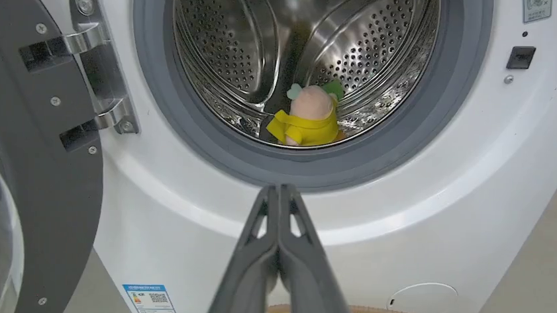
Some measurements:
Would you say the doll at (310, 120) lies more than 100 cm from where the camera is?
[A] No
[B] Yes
A
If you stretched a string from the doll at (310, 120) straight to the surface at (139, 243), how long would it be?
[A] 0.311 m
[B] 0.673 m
A
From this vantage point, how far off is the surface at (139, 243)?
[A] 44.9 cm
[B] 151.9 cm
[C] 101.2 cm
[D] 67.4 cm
A
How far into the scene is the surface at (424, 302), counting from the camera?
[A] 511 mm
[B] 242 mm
A
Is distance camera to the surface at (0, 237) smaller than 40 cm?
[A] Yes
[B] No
A
